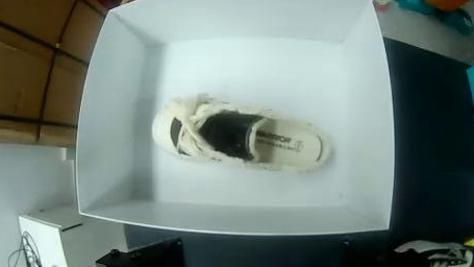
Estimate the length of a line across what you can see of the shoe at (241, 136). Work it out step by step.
True span ~ 7.4 cm
Edge pixels: (236, 164), (247, 108)
Span in pixels = sqrt((247 - 236)**2 + (164 - 108)**2) = 57 px
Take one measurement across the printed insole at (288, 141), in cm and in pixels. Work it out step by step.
True span ~ 6.3 cm
Edge pixels: (286, 164), (290, 121)
Span in pixels = sqrt((290 - 286)**2 + (164 - 121)**2) = 43 px
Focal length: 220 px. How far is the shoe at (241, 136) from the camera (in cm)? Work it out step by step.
Distance from the camera = focal length * true span / span in pixels = 220 * 7.4 / 57 = 28.6 cm
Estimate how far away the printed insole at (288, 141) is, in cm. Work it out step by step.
Distance from the camera = focal length * true span / span in pixels = 220 * 6.3 / 43 = 32.2 cm
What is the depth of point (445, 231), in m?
0.342
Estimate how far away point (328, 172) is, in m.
0.344
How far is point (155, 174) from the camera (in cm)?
34.5
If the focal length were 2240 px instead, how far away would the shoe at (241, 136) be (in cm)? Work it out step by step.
Distance from the camera = focal length * true span / span in pixels = 2240 * 7.4 / 57 = 290.8 cm
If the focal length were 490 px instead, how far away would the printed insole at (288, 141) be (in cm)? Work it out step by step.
Distance from the camera = focal length * true span / span in pixels = 490 * 6.3 / 43 = 71.8 cm
